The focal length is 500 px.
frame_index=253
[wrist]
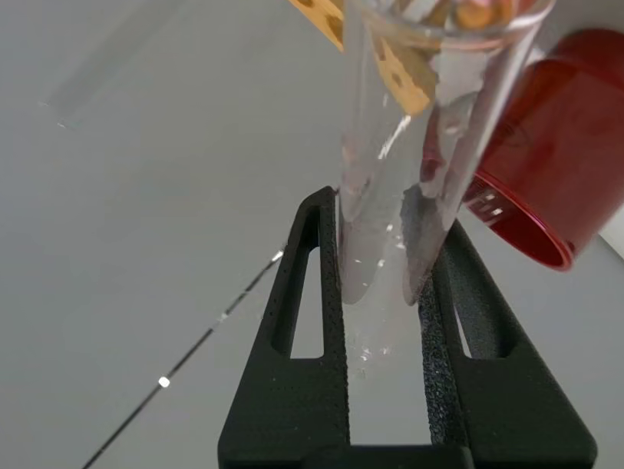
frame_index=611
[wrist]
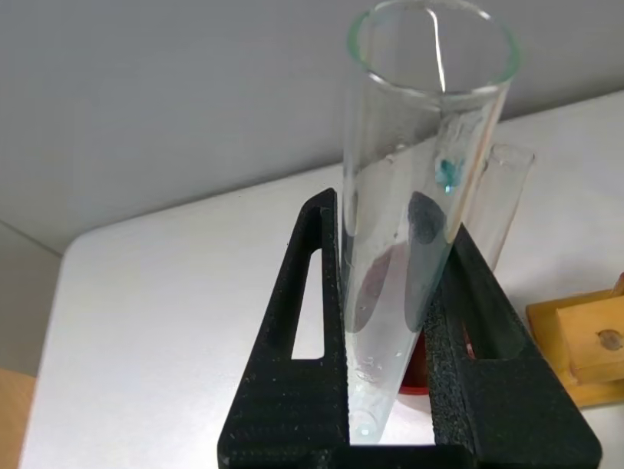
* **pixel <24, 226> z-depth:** 47.8 centimetres
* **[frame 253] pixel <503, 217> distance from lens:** 26.9 centimetres
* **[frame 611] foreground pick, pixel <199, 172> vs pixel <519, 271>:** Pixel <519, 271>
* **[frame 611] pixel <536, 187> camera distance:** 35.2 centimetres
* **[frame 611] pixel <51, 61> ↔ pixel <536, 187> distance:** 34.1 centimetres
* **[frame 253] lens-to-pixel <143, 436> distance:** 44.2 centimetres
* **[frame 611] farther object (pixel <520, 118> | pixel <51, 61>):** Pixel <520, 118>
